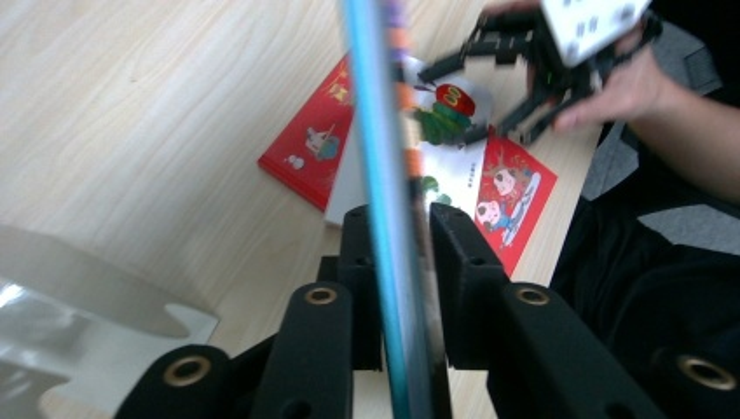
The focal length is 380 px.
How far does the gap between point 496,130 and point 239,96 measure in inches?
8.66

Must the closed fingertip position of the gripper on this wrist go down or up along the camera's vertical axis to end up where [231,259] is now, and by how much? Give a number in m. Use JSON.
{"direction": "down", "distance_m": 0.032}

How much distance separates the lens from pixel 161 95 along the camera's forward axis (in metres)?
0.312

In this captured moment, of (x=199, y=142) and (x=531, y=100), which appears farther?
(x=199, y=142)

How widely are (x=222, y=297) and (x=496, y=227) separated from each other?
249mm

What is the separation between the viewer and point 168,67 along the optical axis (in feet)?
1.047

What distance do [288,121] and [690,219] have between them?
1.544m

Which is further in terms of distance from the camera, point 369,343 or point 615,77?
point 615,77

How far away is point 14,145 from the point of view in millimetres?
277

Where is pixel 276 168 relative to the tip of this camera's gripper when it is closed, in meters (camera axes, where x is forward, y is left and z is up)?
(0.202, 0.087, 0.042)

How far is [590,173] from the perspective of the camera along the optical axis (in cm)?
125.6

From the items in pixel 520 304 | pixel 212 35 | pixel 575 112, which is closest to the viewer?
pixel 520 304

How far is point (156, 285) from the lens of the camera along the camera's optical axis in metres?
0.282

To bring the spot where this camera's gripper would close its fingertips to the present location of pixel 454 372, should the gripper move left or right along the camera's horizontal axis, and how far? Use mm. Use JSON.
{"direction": "right", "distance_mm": 64}

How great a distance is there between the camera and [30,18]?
0.298m

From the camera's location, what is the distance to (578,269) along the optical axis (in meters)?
0.466

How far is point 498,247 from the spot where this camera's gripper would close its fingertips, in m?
0.268

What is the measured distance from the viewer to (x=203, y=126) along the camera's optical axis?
12.45 inches

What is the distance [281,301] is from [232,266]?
48 millimetres

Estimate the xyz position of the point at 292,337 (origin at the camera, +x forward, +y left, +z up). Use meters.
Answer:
(0.061, 0.012, -0.021)

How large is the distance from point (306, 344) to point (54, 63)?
36.1cm

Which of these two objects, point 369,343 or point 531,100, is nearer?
point 369,343

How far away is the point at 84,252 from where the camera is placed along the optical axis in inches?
10.73

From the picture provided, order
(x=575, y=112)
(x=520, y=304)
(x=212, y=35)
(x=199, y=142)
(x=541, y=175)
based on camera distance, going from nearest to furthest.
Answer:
(x=520, y=304) → (x=575, y=112) → (x=199, y=142) → (x=212, y=35) → (x=541, y=175)

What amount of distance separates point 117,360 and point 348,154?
227 millimetres

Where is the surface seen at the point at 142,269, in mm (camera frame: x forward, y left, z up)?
(282, 171, -45)

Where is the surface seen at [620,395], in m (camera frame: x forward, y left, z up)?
(0.048, -0.032, -0.024)
